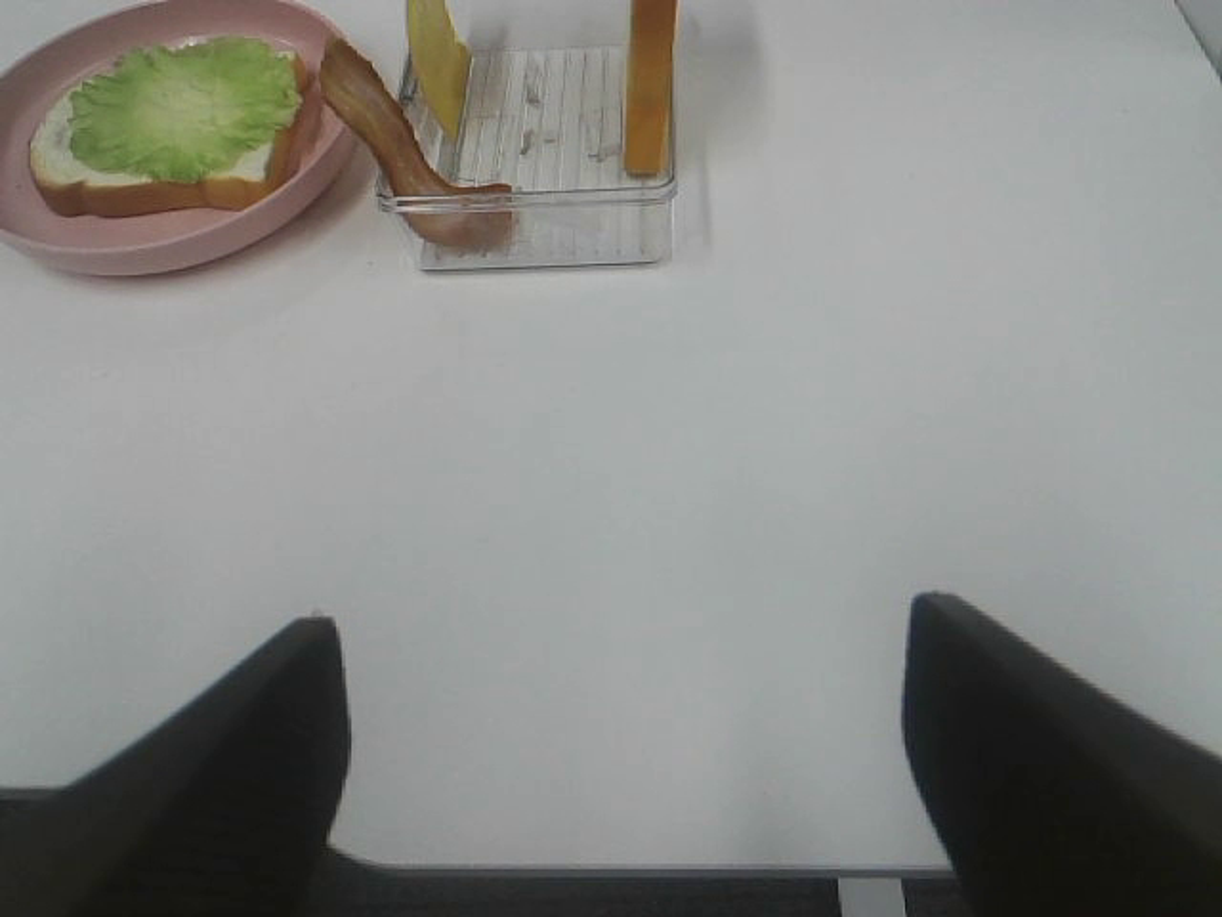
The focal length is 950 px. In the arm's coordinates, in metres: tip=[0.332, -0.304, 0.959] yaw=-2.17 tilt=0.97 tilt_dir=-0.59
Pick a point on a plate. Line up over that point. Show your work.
Plate: pixel (155, 243)
Where the gripper would land: (603, 915)
Offset right in the image ~ -0.198 m
Offset up in the image ~ 0.270 m
Image right, in the arm's axes = (cos(yaw), sin(yaw)) = (cos(-2.17), sin(-2.17)) = (-0.564, -0.826)
Image up, in the arm's axes = (-sin(yaw), cos(yaw)) = (0.826, -0.564)
Move = offset right * image right + offset up * image up = -0.198 * (-0.564, -0.826) + 0.270 * (0.826, -0.564) = (0.335, 0.011) m
Target = tip + move = (0.332, -0.304) + (0.335, 0.011) = (0.667, -0.293) m
Distance to move = sqrt(0.335**2 + 0.011**2) = 0.335 m
Already lined up (within 0.02 m)? 0.335 >= 0.02, so no
